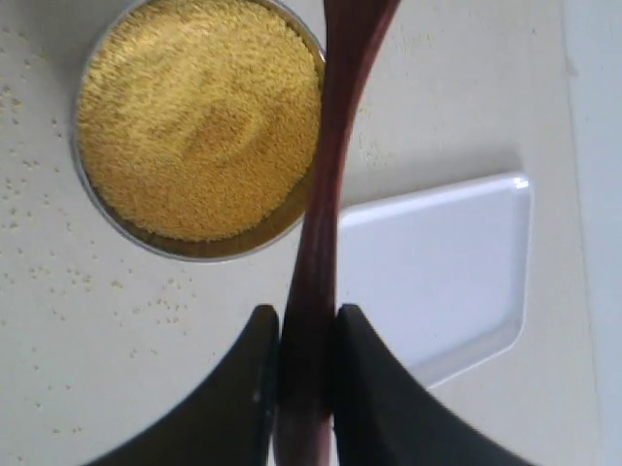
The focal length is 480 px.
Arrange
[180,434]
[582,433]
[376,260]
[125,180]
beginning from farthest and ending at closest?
[582,433]
[376,260]
[125,180]
[180,434]

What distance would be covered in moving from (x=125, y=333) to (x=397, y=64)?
273 millimetres

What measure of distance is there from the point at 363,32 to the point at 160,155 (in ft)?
0.54

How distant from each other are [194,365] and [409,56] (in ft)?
0.92

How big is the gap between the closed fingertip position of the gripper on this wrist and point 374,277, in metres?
0.29

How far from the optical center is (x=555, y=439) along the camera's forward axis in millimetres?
637

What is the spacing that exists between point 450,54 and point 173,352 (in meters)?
0.32

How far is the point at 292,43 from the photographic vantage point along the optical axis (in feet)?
0.83

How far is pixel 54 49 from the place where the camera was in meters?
0.25

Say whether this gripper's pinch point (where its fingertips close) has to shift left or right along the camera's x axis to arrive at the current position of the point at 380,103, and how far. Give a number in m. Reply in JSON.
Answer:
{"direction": "right", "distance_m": 0.056}

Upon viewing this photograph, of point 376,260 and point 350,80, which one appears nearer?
point 350,80

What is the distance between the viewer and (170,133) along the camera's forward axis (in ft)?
0.81

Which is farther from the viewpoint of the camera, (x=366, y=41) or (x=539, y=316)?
(x=539, y=316)

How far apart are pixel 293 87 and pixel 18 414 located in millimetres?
240

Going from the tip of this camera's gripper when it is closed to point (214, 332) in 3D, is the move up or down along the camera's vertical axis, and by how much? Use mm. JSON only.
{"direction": "down", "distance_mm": 51}

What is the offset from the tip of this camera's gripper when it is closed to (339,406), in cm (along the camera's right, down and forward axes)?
(0.7, 0.9, -2.0)

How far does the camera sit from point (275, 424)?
101 mm

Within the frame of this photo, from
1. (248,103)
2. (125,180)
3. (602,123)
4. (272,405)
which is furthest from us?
(602,123)

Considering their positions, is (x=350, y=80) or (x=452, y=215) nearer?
(x=350, y=80)

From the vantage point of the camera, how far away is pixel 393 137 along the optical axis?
0.38 meters

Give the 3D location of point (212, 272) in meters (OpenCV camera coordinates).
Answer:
(-0.064, 0.040, 0.319)

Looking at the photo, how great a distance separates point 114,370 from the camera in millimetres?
297

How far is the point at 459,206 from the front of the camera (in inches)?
17.34

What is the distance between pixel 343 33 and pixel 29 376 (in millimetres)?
267

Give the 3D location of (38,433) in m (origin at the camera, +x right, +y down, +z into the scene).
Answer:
(-0.157, 0.128, 0.280)

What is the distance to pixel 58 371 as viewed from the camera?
0.916 ft

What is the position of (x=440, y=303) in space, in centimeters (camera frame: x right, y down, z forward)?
(12.4, 8.6, 45.4)
